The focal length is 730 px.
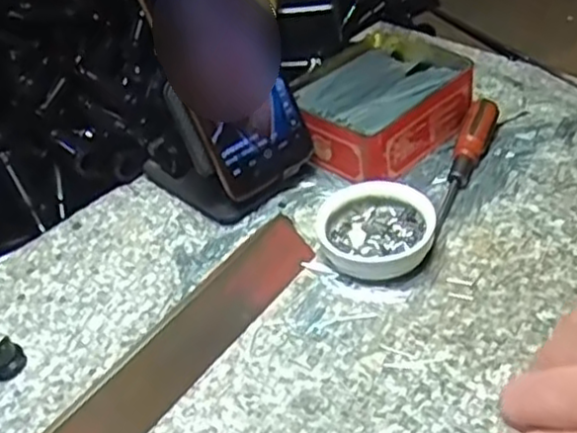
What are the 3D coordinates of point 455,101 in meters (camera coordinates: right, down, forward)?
(0.125, -0.086, 0.551)

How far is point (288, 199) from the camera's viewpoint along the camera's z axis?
53.1cm

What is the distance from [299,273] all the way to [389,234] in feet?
0.206

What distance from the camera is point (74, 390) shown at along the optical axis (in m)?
0.424

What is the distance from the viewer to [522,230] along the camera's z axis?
1.554ft

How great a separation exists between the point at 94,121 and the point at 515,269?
0.339 metres

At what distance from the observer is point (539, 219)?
48.0 centimetres

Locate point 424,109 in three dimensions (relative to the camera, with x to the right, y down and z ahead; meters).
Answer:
(0.097, -0.077, 0.527)

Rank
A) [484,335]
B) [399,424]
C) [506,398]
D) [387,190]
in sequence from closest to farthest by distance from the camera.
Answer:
[506,398] → [399,424] → [484,335] → [387,190]

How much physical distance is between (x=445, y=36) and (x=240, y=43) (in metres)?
0.278

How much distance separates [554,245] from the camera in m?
0.460

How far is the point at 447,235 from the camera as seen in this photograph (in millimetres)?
480

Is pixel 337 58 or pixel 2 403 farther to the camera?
pixel 337 58

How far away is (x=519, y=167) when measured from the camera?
523mm

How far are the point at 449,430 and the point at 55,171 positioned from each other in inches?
14.35

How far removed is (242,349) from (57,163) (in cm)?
24.6

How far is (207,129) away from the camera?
50.1 centimetres

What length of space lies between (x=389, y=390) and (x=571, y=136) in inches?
10.45

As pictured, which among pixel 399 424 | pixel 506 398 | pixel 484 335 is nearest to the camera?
pixel 506 398

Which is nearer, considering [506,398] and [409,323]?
[506,398]

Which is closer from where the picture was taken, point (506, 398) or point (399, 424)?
point (506, 398)

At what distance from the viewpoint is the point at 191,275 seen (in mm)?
484

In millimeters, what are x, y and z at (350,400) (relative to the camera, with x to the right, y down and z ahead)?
(33, 98, 391)
